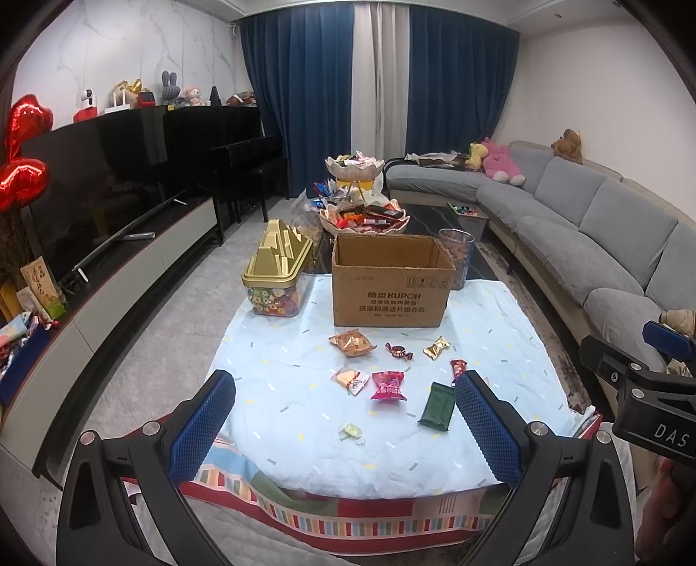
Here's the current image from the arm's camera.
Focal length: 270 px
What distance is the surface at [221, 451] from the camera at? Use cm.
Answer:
31 cm
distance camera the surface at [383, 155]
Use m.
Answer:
2.51 m
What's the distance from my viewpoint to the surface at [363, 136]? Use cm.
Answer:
239 cm
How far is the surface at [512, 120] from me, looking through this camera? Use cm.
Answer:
212 cm
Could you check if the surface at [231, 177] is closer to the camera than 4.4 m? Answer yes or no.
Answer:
yes
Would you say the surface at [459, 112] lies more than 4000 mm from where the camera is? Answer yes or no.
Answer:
no
